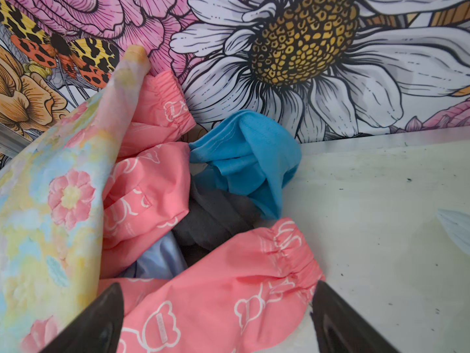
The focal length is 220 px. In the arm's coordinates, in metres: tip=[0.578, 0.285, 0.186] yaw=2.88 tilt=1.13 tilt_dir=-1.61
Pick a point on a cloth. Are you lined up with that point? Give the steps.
Cloth: pixel (235, 159)
Where the gripper would land if it went straight down: (282, 313)
Gap right in the image ≈ -0.018 m
Gap up in the image ≈ 0.137 m
Image right, in the arm's axes = (cos(yaw), sin(yaw)) = (cos(2.88), sin(2.88)) = (-0.966, 0.259)
Image up, in the arm's axes = (-sin(yaw), cos(yaw)) = (-0.259, -0.966)
Move = gap right × image right + gap up × image up = -0.018 × (-0.966, 0.259) + 0.137 × (-0.259, -0.966) = (-0.018, -0.137) m
New position = tip + move = (0.578, 0.285) + (-0.018, -0.137) = (0.560, 0.148) m
Distance to move = √((-0.018)² + (-0.137)²) = 0.138 m
Lined up (within 0.02 m)? 0.138 ≥ 0.02, so no
